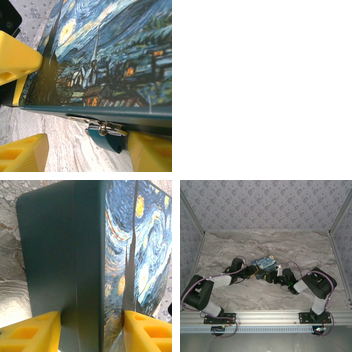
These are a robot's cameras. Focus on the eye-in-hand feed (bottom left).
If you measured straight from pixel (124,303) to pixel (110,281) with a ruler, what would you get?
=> roughly 28 millimetres
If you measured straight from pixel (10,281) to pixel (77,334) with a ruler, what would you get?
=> roughly 63 millimetres
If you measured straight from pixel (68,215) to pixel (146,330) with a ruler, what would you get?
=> roughly 69 millimetres
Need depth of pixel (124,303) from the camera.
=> roughly 90 millimetres
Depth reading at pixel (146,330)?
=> roughly 69 millimetres
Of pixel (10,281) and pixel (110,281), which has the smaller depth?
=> pixel (110,281)
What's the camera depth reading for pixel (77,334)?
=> roughly 82 millimetres
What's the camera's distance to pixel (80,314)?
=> roughly 78 millimetres
